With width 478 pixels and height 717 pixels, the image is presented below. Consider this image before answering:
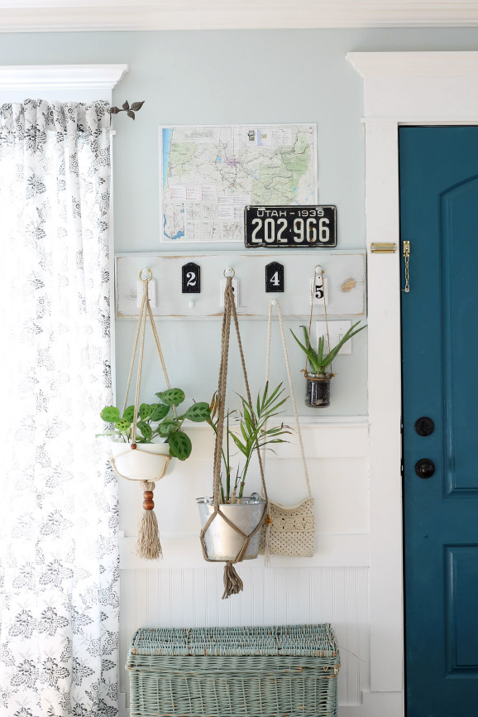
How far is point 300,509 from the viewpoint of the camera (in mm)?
2401

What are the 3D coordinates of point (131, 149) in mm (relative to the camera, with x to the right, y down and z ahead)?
(-381, -737, 2487)

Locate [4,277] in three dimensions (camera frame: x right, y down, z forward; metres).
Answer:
(-0.80, -0.28, 2.41)

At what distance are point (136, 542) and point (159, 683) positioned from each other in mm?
440

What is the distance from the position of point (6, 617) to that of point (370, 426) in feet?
4.53

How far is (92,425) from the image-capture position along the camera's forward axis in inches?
94.3

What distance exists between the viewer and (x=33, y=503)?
7.74 feet

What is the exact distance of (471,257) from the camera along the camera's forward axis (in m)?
2.47

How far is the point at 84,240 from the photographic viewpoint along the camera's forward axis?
2.43 m

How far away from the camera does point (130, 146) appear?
249cm

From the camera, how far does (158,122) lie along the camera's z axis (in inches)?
97.7

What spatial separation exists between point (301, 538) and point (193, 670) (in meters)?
0.54

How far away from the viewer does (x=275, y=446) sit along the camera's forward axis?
247cm

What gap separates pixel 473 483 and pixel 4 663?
1700mm

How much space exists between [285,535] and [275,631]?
0.33 metres

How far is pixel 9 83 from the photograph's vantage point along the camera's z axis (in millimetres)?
2478

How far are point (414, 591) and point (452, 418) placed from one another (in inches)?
24.4

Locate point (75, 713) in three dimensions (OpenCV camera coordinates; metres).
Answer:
(-0.54, 1.17, 2.34)
